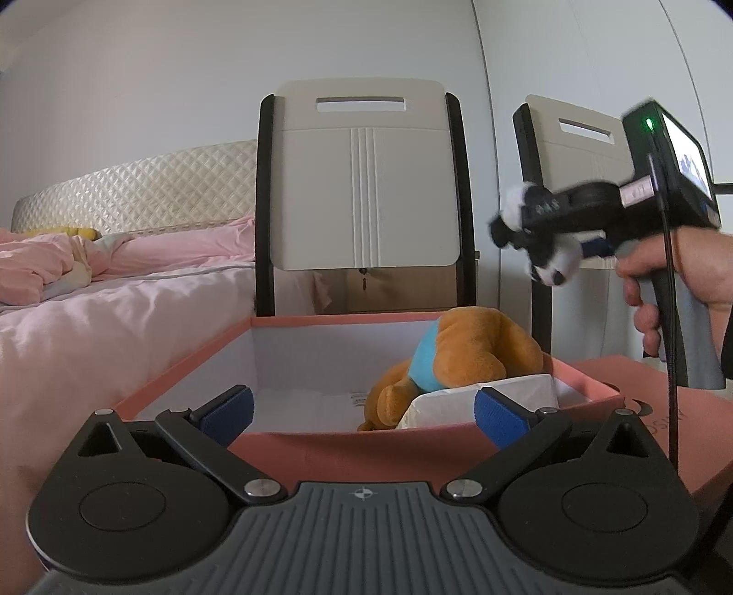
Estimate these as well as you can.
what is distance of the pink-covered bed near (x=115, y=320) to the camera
23.7 centimetres
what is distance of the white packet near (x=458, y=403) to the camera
17.2 centimetres
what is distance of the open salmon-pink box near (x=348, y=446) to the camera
14.5 centimetres
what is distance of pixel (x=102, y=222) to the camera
117.3 centimetres
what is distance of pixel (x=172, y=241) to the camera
91.4 centimetres
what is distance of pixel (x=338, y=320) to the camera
46.8 centimetres
